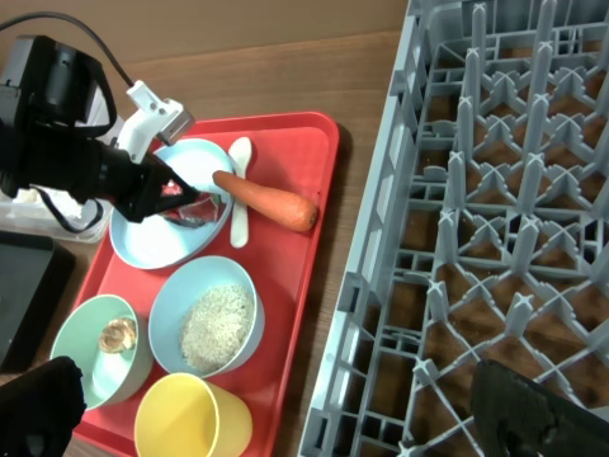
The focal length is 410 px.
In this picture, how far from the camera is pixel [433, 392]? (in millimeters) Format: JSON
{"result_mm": 331}

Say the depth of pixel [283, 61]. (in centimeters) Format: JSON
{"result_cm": 57.7}

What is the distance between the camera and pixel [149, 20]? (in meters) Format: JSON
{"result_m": 0.616}

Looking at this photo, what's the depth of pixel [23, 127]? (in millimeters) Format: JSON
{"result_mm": 315}

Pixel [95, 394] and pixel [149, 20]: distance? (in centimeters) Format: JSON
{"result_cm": 53.5}

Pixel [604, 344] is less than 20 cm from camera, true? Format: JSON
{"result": false}

